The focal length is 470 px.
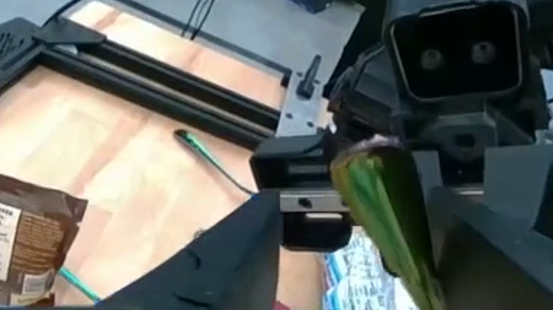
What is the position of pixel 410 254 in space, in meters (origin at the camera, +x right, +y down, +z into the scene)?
(0.028, 0.021, 0.098)

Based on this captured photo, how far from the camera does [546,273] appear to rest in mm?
64

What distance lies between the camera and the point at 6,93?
490 millimetres

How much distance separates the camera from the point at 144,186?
1.545 ft

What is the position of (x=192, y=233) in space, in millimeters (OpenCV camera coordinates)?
(-77, 73, 450)

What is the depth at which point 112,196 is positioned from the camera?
0.449 meters

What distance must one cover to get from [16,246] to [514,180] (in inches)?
11.15

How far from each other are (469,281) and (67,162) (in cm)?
43.9

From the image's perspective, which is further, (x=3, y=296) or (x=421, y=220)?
(x=3, y=296)

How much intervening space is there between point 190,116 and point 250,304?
1.611ft

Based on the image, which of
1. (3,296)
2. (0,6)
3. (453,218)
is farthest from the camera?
(0,6)

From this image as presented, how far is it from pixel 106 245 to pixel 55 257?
104 millimetres

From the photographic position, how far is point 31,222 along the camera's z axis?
290 mm

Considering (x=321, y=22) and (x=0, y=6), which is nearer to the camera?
(x=0, y=6)

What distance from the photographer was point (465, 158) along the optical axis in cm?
17.4

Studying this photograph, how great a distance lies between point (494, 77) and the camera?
16.9 cm

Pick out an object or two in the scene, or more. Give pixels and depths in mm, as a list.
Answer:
- thin green packet [388,210]: 97 mm

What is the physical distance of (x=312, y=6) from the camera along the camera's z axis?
3133 mm
